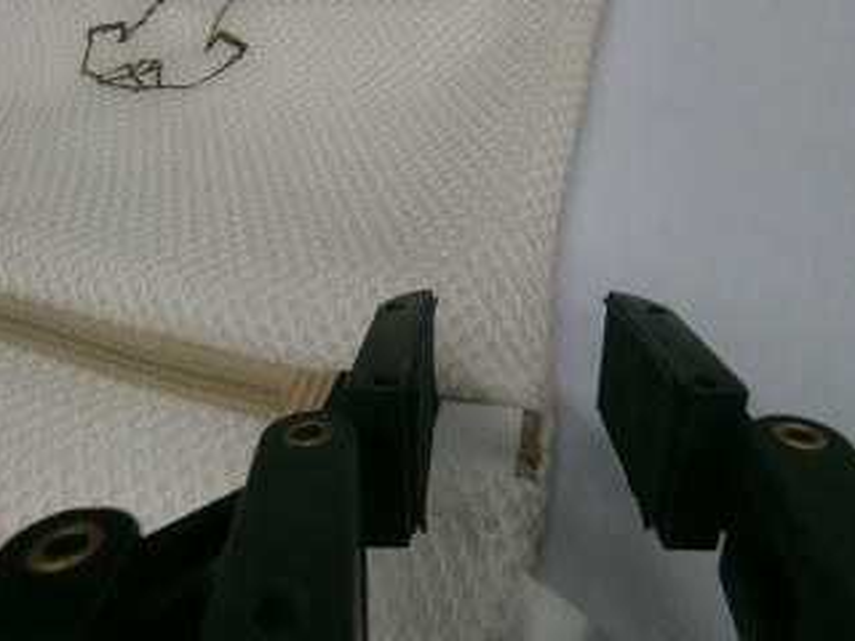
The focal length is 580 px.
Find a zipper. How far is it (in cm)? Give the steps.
Pixel: (105, 351)
Endpoints: (105, 372), (117, 323)
Span in pixels = √((117 - 105)² + (372 - 323)²) = 50 px
Actual span ≈ 1.2 cm
Depth = focal length · actual span / span in pixels = 580 · 1.2 / 50 = 13.9 cm
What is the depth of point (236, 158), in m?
0.178
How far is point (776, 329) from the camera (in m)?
0.131
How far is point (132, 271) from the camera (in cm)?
14.5
